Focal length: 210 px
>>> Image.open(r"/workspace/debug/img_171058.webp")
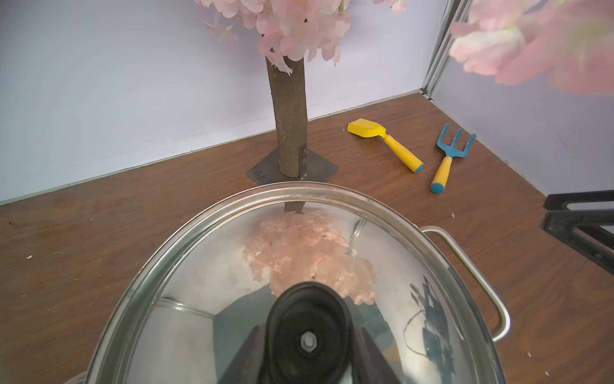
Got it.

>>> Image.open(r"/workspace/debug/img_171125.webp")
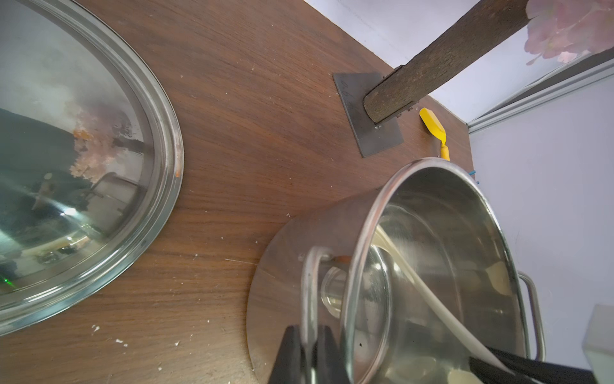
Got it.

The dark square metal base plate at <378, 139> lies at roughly 42.2 cm from the camera.
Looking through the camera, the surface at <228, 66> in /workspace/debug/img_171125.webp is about 28.0 cm away.
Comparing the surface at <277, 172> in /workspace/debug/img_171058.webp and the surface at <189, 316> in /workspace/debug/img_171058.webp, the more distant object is the surface at <277, 172> in /workspace/debug/img_171058.webp.
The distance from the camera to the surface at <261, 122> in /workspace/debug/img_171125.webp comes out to 29.2 cm.
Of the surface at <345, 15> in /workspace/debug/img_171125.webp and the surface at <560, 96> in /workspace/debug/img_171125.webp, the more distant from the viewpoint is the surface at <560, 96> in /workspace/debug/img_171125.webp.
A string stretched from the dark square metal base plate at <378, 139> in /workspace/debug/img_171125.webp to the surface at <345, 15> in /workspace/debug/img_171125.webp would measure 23.3 cm.
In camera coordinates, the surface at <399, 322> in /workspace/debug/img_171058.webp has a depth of 16.2 cm.
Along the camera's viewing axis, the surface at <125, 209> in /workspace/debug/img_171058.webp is 39.6 cm out.
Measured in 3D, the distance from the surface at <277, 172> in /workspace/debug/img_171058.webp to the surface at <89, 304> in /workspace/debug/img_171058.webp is 34.7 cm.
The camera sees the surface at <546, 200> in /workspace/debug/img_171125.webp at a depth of 61.3 cm.
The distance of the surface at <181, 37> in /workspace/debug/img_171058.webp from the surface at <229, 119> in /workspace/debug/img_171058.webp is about 15.6 cm.
